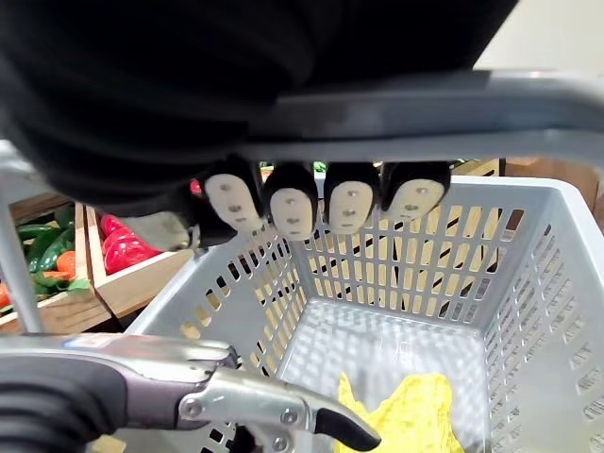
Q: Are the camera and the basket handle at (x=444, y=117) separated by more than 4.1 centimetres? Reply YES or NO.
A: YES
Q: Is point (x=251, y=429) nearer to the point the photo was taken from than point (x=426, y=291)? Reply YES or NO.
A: YES
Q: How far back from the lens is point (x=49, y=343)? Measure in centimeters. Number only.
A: 11.1
